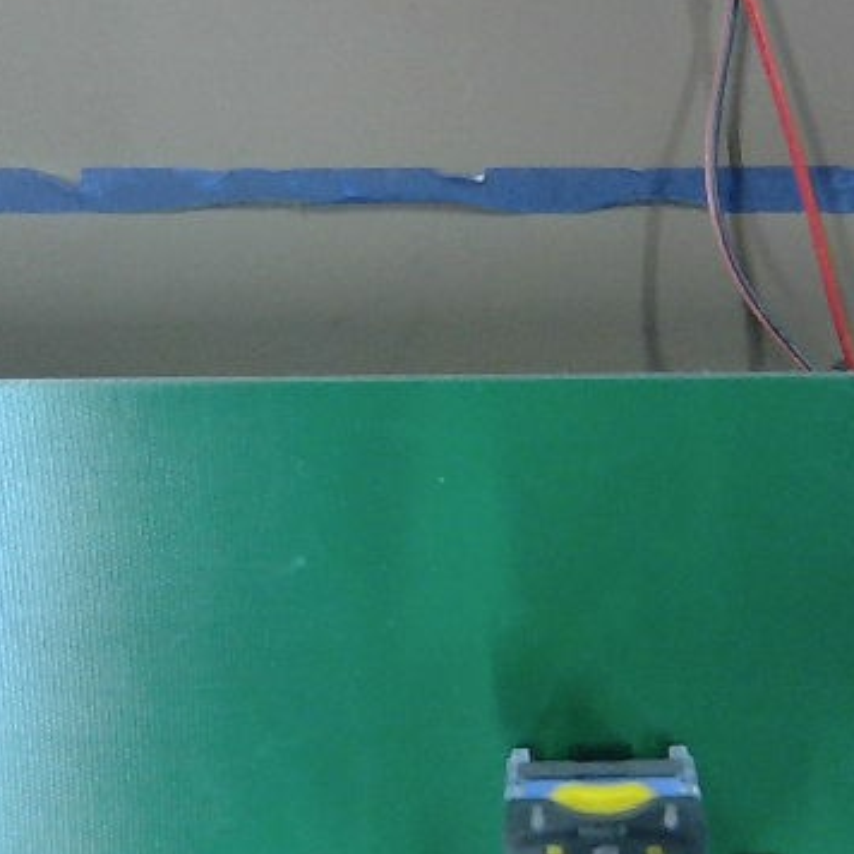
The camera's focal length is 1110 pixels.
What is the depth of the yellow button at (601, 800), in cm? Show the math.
Actual span ≈ 1.5 cm
Opposite edges: (552, 800), (651, 800)
Span in the image = 651 − 552 = 99 px
Depth = focal length × actual span / span in the image = 1110 × 1.5 / 99 = 16.8 cm
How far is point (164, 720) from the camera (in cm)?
19.2
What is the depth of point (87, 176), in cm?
24.7
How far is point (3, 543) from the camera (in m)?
0.189
